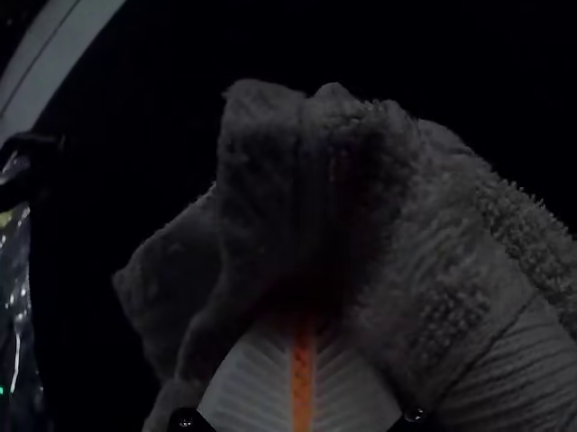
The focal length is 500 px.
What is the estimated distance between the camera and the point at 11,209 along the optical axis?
0.29 m

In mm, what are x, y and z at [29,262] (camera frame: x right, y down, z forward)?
(-160, 21, 257)

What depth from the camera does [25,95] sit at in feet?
1.47

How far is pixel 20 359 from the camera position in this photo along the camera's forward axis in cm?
22.5

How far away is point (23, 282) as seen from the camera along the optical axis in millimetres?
250

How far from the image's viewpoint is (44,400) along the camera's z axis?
21.0cm

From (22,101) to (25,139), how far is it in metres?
0.16

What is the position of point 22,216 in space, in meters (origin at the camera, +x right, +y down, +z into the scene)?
(-0.181, -0.007, 0.282)

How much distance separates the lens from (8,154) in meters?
0.35

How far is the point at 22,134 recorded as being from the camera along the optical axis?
0.34 metres

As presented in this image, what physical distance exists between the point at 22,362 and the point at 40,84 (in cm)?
31.6

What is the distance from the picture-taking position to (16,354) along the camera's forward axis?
227mm

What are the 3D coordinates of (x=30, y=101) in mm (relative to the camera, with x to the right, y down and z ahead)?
(-270, -128, 421)

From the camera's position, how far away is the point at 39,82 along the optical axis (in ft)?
1.41
